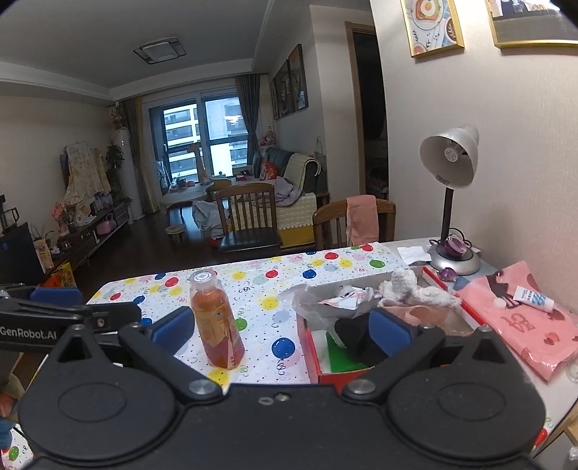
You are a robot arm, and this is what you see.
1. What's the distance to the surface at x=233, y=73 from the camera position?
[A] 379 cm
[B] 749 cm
[A] 379 cm
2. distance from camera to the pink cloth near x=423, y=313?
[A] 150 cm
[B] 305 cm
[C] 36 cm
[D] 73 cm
[C] 36 cm
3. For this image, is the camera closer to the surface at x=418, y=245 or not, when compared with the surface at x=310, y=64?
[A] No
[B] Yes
[B] Yes
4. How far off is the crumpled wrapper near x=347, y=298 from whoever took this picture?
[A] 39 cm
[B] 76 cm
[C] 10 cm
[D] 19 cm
[A] 39 cm
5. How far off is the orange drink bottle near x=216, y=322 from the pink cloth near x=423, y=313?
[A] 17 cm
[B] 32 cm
[B] 32 cm
